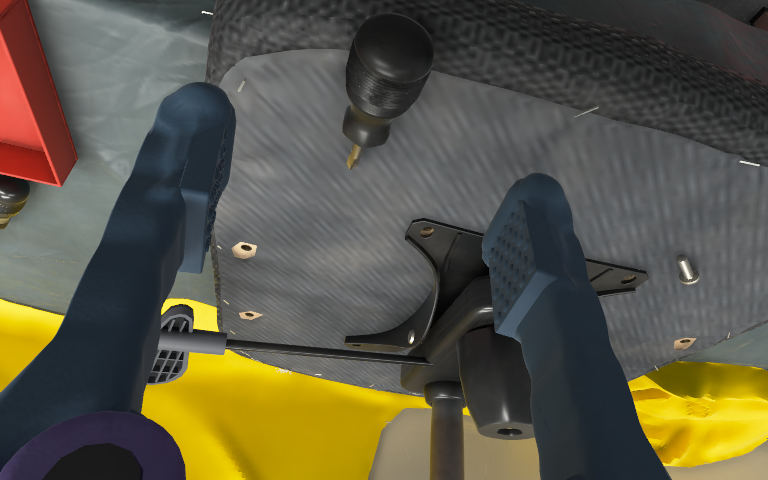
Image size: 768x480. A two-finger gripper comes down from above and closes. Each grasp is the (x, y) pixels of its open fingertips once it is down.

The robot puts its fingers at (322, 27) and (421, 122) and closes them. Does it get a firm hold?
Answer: Yes

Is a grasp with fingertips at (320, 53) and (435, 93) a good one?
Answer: Yes

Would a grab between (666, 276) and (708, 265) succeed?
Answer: Yes

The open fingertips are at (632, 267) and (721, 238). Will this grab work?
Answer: No

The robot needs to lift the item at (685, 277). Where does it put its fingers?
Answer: [[656, 272], [713, 257]]

